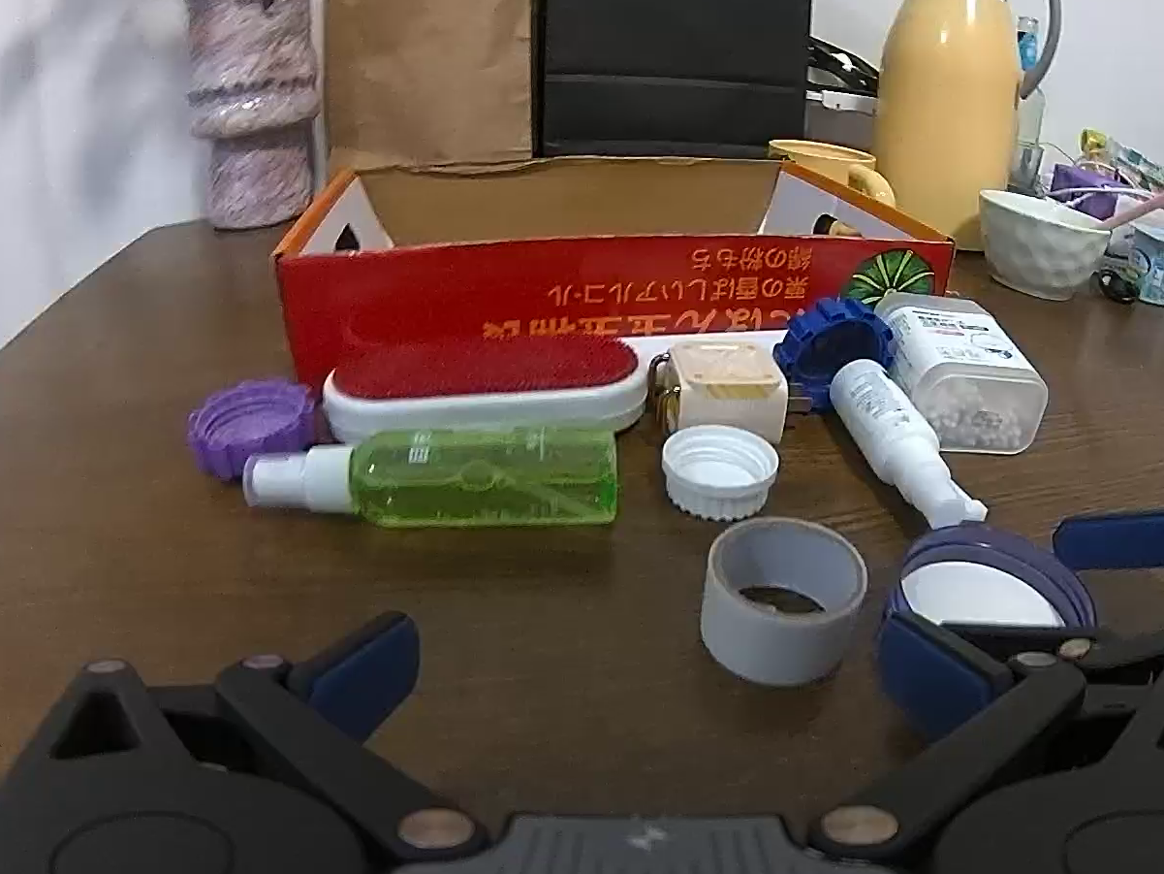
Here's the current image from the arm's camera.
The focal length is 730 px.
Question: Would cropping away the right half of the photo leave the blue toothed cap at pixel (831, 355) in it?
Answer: no

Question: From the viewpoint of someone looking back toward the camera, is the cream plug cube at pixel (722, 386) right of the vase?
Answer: no

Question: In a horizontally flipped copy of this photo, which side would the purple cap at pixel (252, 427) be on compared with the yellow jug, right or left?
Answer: right

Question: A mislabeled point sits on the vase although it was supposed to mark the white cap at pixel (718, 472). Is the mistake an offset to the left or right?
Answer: left

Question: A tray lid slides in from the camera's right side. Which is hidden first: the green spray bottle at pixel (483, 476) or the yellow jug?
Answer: the yellow jug

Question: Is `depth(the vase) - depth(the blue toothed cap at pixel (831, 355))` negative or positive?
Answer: positive

